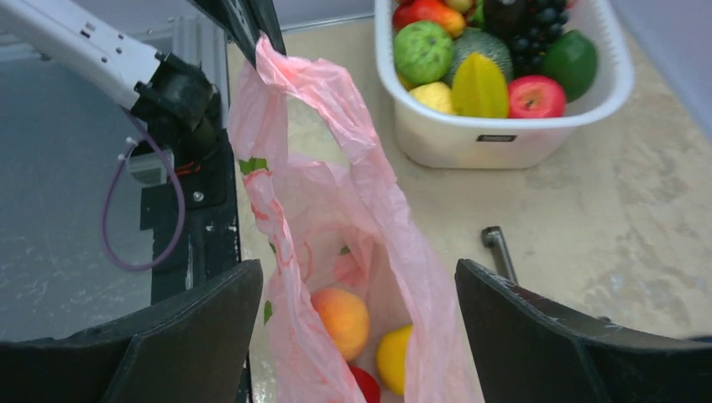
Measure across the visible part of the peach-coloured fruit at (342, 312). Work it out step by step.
True size ≈ 7.2 cm
Endpoints: (329, 288), (363, 348)
Size in the image = √((363 − 329)² + (348 − 288)²) = 69 px
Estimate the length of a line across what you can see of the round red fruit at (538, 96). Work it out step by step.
True size ≈ 6.1 cm
Endpoints: (509, 96), (565, 96)
Size in the image = 565 − 509 = 56 px
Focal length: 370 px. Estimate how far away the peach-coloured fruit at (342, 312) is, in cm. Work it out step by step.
Depth = focal length × true size ÷ size in the image = 370 × 7.2 ÷ 69 = 38.6 cm
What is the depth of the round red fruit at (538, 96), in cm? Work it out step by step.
Depth = focal length × true size ÷ size in the image = 370 × 6.1 ÷ 56 = 40.3 cm
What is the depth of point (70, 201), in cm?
50.3
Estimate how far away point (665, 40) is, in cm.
61.2
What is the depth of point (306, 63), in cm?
14.5
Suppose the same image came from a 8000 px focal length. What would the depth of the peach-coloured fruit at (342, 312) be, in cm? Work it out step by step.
Depth = focal length × true size ÷ size in the image = 8000 × 7.2 ÷ 69 = 834.8 cm
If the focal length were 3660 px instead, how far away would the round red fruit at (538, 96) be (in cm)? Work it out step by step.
Depth = focal length × true size ÷ size in the image = 3660 × 6.1 ÷ 56 = 398.7 cm
